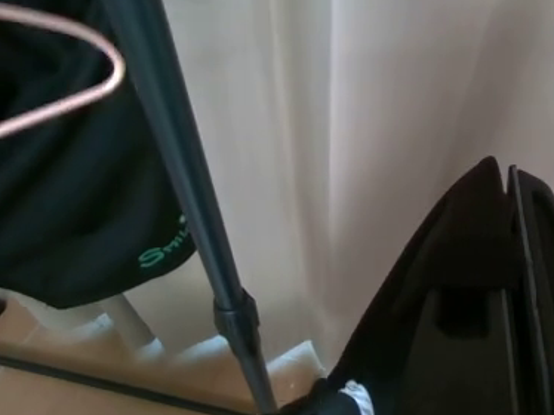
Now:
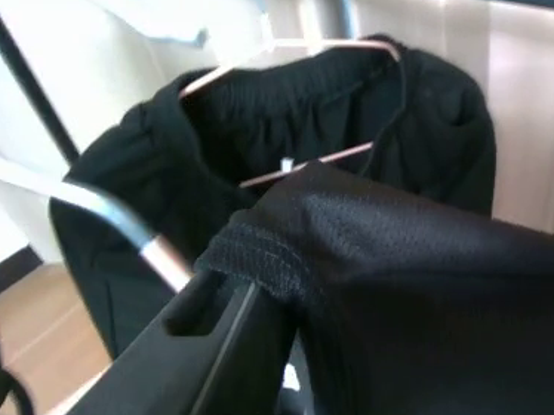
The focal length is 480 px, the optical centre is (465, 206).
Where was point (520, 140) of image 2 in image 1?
[200, 10]
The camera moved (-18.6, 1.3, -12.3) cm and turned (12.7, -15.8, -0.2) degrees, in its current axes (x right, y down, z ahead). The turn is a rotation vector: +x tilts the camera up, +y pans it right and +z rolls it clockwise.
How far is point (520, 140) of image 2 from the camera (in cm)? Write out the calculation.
In image 1: (200, 10)
Lens distortion: small
With the camera's turn undone = (200, 10) rotated by (-12.7, 15.8, 0.2) degrees = (364, 138)
Shift in x = 364 - 520 = -156 px
Pixels from centre = 364 - 465 = -101 px
Depth = (focal length * move right - pixels from centre * move ahead) / shift = (480 * (-18.6) - (-101) * (-12.3)) / (-156) = (-8928 - 1242.3) / (-156) = -10170.3 / (-156) = 65.2 cm
